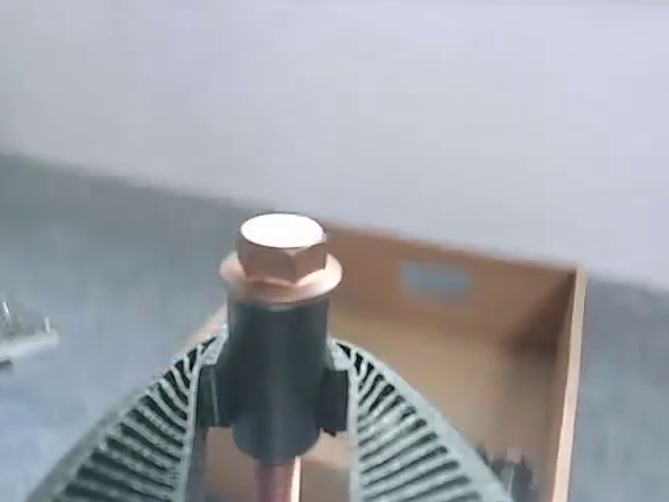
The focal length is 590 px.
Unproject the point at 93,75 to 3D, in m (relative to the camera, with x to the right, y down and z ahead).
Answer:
(-0.243, -0.177, 0.591)

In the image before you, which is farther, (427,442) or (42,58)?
(42,58)

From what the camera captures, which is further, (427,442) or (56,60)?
(56,60)

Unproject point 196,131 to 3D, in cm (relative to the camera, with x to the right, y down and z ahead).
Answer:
(-13.4, -11.6, 57.1)

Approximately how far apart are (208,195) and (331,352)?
0.507 meters

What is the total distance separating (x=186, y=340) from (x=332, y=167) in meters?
0.204

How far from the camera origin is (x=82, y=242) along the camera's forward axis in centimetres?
53.9

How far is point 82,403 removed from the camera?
14.39 inches

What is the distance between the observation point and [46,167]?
699 mm

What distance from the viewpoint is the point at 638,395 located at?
0.363m

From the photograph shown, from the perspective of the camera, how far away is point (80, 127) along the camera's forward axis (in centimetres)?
63.5

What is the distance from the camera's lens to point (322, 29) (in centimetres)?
46.7

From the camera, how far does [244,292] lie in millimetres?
104

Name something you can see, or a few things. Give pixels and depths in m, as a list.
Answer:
- pale wall [442,83]: 0.449 m
- cardboard box [566,371]: 0.293 m

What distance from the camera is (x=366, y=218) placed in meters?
0.538

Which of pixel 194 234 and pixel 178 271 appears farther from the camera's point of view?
pixel 194 234

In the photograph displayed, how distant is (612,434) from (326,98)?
32.3 cm

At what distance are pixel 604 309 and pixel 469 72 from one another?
199 mm
